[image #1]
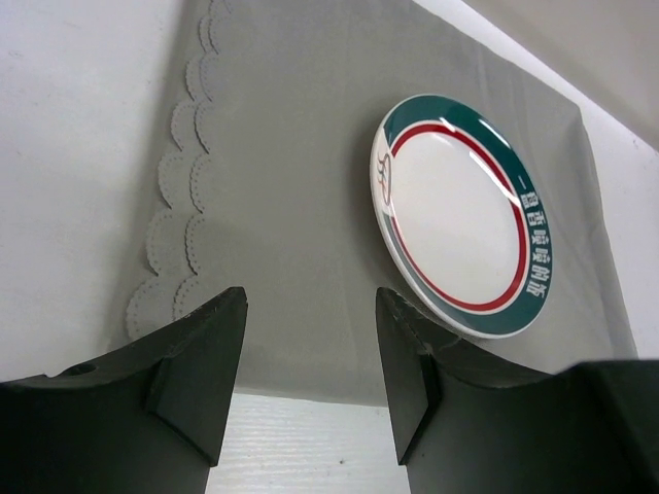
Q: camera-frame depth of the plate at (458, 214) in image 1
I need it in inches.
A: about 12.9 in
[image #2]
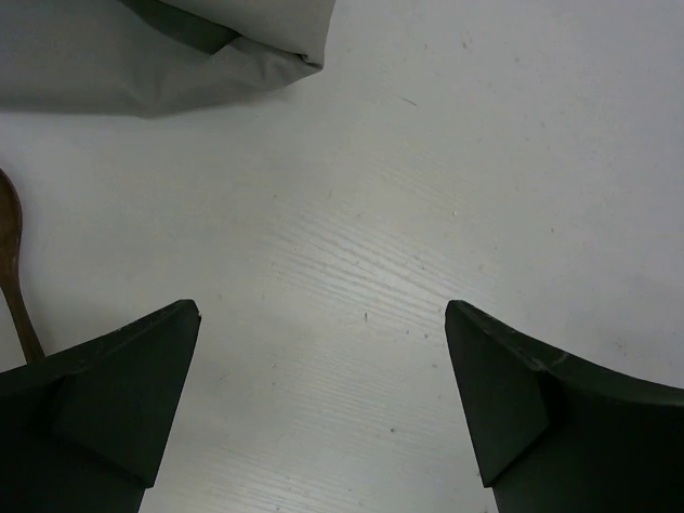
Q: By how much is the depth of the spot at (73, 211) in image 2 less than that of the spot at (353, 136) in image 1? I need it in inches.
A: 2.7 in
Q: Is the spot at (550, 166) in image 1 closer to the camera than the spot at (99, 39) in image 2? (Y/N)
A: N
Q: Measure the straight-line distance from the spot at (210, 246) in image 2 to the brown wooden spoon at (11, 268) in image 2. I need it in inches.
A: about 3.8 in
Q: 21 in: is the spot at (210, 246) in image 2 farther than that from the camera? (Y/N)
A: N
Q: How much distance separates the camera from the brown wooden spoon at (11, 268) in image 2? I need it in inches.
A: about 8.4 in
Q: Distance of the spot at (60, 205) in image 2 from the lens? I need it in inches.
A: about 8.8 in
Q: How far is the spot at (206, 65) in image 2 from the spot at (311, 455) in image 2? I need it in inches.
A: about 9.0 in
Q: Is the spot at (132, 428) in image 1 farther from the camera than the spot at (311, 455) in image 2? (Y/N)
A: N
